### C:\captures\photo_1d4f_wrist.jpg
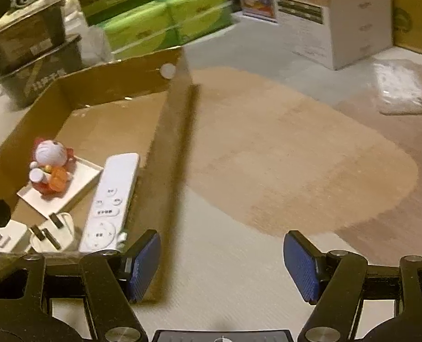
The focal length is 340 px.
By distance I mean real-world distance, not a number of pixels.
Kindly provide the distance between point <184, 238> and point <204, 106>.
20.9 cm
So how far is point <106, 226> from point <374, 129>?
28.1 cm
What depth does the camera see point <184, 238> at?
28.2 cm
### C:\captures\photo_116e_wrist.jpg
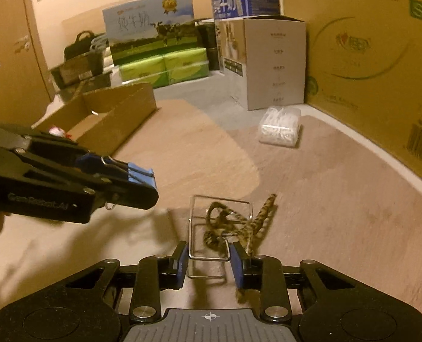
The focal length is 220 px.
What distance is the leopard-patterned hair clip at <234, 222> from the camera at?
19.8 cm
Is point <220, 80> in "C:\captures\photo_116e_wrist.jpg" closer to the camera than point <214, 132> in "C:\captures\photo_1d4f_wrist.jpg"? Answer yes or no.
no
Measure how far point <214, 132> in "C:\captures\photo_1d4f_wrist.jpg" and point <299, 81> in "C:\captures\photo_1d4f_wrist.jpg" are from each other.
14.5 cm
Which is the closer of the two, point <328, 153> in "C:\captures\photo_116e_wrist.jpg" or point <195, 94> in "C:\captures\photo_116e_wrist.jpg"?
point <328, 153> in "C:\captures\photo_116e_wrist.jpg"
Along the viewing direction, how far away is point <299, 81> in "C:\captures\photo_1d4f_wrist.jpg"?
43.4 cm
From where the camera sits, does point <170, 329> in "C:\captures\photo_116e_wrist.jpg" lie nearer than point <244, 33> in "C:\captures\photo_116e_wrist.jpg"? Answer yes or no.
yes
